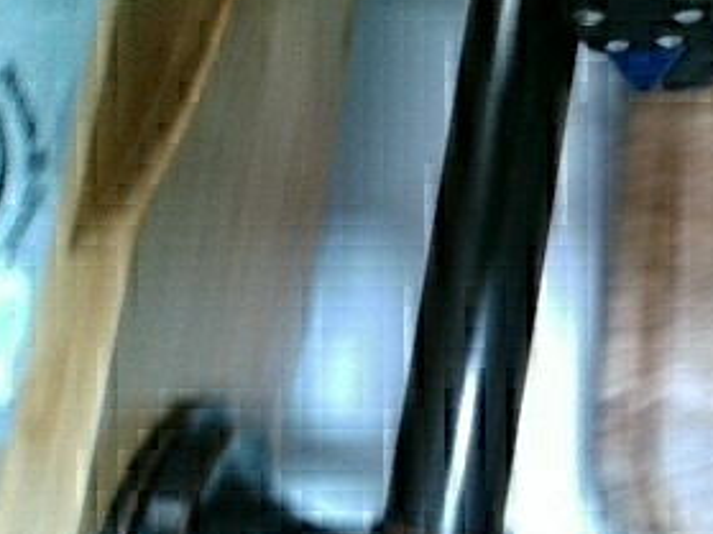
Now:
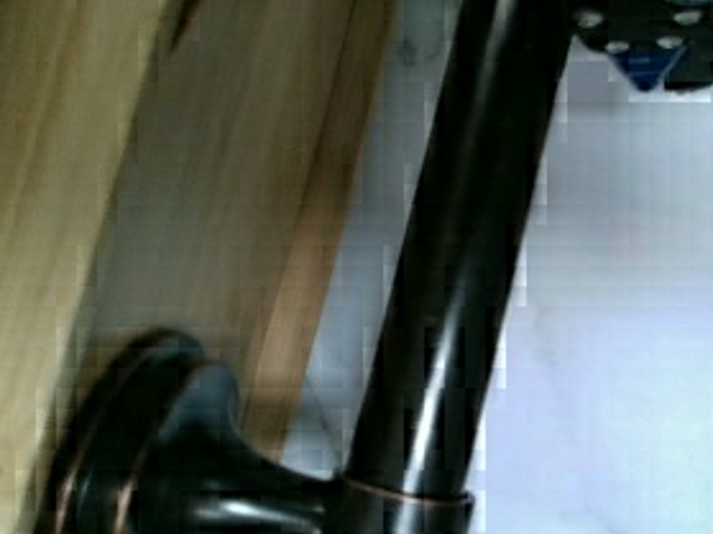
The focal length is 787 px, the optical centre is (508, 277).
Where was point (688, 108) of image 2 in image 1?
hidden
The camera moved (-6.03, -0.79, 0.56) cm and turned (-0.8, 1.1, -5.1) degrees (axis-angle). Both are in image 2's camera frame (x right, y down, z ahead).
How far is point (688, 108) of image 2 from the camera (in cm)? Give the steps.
Same point in image 1: hidden, so can't triangulate
Depth by eye ≈ 23.1 cm
